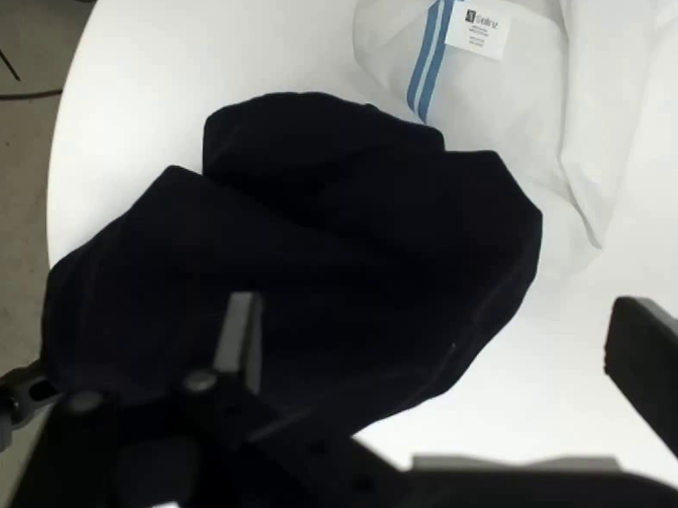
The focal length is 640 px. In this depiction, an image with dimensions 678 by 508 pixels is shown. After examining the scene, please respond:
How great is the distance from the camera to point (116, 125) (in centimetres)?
60.1

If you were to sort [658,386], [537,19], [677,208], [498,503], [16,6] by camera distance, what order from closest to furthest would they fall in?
[498,503], [658,386], [537,19], [677,208], [16,6]

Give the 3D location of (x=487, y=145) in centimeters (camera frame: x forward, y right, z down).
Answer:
(55.9, 12.8, -9.5)

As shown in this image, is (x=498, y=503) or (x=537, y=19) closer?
(x=498, y=503)

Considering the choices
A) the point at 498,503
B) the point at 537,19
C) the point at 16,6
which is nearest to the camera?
the point at 498,503

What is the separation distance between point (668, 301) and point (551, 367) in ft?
0.41

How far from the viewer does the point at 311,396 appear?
0.807ft

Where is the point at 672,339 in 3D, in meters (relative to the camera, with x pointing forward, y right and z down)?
(0.139, 0.071, 0.018)

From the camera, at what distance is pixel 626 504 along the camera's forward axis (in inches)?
3.61

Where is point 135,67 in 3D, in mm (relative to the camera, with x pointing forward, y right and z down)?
(592, -193, -177)

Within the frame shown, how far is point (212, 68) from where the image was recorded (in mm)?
592

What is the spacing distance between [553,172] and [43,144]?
3.714 feet

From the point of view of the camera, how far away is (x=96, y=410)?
0.10 metres

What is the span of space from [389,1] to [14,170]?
1.08 metres

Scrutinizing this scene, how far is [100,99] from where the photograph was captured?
59.6 cm

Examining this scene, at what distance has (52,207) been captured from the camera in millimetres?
611

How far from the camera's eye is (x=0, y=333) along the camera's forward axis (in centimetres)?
141.0

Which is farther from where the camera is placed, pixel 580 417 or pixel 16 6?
pixel 16 6

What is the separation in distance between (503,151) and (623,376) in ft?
1.40

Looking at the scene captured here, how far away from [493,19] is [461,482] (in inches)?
20.52

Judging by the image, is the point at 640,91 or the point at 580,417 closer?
the point at 640,91

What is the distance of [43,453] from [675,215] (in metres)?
0.63

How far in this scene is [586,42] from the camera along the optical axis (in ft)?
1.80
